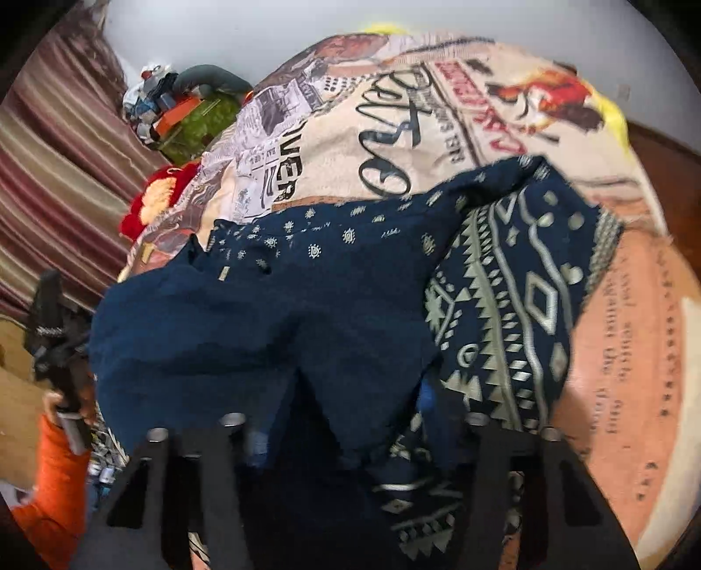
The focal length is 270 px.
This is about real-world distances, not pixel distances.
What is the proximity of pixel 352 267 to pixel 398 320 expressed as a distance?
0.041 meters

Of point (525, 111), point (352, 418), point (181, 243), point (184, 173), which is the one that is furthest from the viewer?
point (184, 173)

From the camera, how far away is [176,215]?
1.419 ft

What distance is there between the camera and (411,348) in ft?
0.408

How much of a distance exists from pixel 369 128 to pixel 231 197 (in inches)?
10.58

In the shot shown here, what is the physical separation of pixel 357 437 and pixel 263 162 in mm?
368

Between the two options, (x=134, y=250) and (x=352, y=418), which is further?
(x=134, y=250)

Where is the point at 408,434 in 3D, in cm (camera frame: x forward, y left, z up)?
(10.8, -2.5, -6.2)

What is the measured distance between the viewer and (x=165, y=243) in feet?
1.271

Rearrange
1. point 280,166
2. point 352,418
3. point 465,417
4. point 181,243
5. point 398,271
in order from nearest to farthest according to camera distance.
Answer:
point 465,417 → point 352,418 → point 398,271 → point 280,166 → point 181,243

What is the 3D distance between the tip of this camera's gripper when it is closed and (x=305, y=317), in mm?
37

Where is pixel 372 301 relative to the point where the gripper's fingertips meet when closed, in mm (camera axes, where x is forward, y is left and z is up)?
(14, -9, 34)

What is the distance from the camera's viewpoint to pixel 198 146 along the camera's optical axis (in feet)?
3.956

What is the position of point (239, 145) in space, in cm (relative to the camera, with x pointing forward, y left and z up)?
(48.4, 24.7, 32.8)

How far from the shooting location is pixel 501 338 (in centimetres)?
9.8

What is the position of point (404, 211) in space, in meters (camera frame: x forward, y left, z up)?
(0.159, -0.032, 0.052)

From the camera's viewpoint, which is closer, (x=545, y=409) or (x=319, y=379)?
(x=545, y=409)

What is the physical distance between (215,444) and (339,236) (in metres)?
0.143

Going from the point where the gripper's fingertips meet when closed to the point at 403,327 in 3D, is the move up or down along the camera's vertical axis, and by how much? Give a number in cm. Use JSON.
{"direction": "up", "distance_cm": 2.1}

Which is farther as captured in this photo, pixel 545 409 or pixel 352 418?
pixel 352 418

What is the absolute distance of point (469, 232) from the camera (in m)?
0.139

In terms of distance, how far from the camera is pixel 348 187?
257 mm

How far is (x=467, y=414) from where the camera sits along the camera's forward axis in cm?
7.7

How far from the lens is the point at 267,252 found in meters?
0.221

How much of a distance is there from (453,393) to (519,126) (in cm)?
27.6

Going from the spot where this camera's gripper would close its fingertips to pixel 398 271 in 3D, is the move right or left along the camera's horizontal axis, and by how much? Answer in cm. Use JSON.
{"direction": "right", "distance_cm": 2.4}
